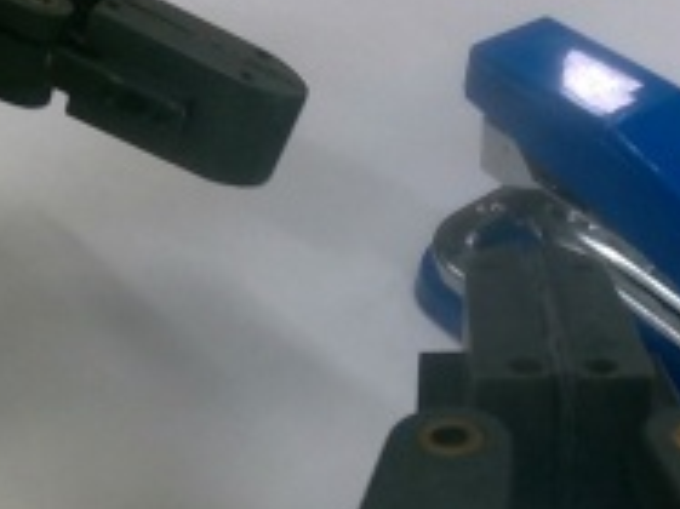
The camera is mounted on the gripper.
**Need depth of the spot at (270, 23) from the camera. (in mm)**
325mm

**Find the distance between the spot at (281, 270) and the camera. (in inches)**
8.2in

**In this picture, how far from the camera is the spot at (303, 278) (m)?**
0.204m

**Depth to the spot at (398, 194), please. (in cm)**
22.6cm

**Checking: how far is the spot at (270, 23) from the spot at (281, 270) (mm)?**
153mm

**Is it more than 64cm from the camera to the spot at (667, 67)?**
no

